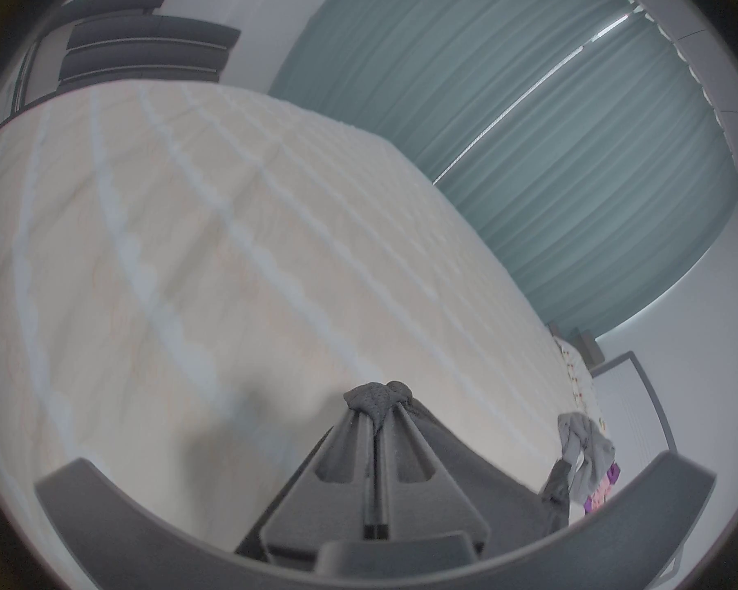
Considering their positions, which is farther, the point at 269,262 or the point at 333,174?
the point at 333,174

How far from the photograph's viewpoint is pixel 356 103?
1.146 meters

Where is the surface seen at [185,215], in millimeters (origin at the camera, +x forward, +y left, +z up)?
(118, 132, 56)

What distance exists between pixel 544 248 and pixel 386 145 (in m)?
1.147

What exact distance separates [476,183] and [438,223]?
2.922 ft

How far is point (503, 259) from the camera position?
49.15 inches

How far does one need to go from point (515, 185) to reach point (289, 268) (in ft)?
4.635

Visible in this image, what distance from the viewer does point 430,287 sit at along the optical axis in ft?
0.937

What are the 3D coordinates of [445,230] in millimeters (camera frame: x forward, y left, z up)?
(531, -202, 170)

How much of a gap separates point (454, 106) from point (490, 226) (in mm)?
775

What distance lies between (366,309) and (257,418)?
0.119 metres

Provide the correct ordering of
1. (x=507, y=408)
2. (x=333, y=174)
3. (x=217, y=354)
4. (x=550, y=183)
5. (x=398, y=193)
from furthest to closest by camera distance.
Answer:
(x=550, y=183) → (x=398, y=193) → (x=333, y=174) → (x=507, y=408) → (x=217, y=354)

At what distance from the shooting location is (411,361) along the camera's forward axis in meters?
0.184

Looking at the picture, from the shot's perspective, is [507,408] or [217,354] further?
[507,408]

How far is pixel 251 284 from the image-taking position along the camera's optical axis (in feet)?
0.426

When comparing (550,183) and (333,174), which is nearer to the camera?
(333,174)

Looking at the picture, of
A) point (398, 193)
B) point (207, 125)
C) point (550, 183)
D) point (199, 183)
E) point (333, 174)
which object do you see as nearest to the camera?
point (199, 183)

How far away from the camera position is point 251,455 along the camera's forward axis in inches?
3.10

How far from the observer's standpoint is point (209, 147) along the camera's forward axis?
164 millimetres

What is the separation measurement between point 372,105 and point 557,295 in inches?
72.13

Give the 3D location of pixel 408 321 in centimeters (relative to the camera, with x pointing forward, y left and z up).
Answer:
(21.3, -4.0, -2.7)

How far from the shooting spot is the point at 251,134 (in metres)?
0.226

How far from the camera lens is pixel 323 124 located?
451 millimetres
